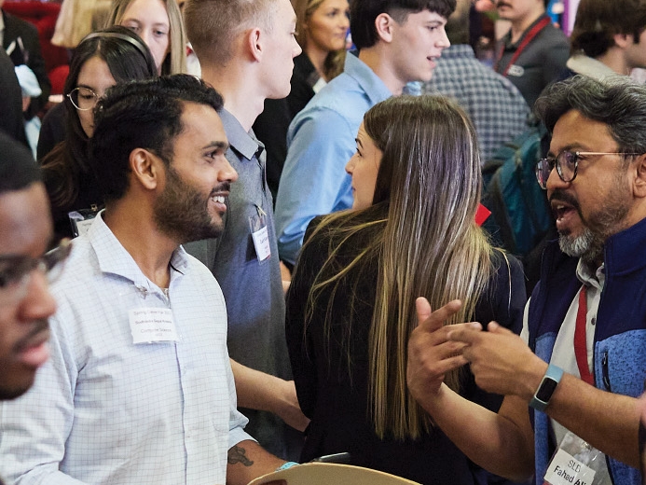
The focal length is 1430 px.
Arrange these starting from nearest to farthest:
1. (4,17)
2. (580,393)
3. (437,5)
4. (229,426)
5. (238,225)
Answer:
1. (580,393)
2. (229,426)
3. (238,225)
4. (437,5)
5. (4,17)

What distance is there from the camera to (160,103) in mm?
2470

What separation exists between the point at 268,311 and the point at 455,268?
29.1 inches

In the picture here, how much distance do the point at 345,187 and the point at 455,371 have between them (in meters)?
1.33

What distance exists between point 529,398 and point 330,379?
0.64 m

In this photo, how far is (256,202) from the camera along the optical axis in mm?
3295

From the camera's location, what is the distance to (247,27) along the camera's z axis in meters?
3.73

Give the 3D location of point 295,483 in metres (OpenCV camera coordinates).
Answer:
(-0.04, 0.35, 2.09)

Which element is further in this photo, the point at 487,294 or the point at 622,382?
the point at 487,294

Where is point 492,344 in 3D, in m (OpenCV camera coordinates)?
(0.27, 0.16, 2.22)

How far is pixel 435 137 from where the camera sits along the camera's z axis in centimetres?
270

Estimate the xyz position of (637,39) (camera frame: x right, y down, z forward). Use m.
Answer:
(1.11, -0.72, 5.06)

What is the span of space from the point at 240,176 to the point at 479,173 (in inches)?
28.2

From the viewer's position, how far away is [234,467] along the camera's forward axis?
2.53m

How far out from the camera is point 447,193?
2.69 m

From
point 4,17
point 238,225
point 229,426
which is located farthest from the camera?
point 4,17

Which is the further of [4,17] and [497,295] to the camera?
[4,17]

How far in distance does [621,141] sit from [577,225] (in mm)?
156

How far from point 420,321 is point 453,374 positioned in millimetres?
342

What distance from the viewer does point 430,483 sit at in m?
2.63

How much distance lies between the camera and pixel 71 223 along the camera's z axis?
3546 millimetres

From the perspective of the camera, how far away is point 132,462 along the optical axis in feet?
7.03

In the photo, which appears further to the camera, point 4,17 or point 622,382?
point 4,17
